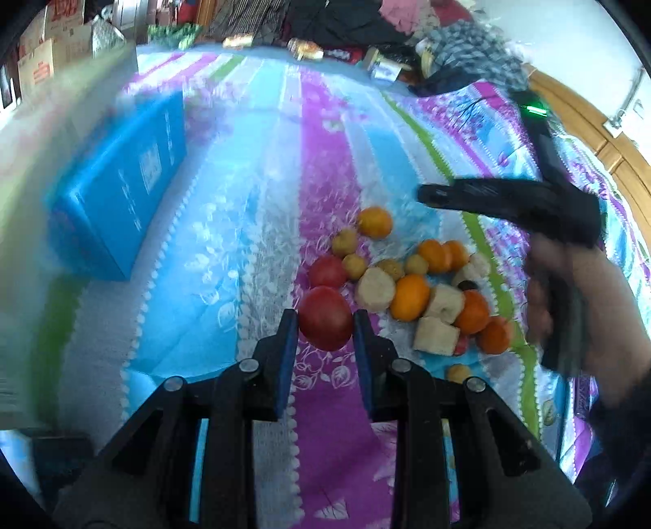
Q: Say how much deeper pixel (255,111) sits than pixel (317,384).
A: 18.1 cm
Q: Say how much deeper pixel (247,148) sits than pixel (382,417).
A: 20.5 cm
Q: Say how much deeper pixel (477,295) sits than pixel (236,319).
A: 3.1 cm
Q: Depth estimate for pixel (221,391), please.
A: 6.1 cm
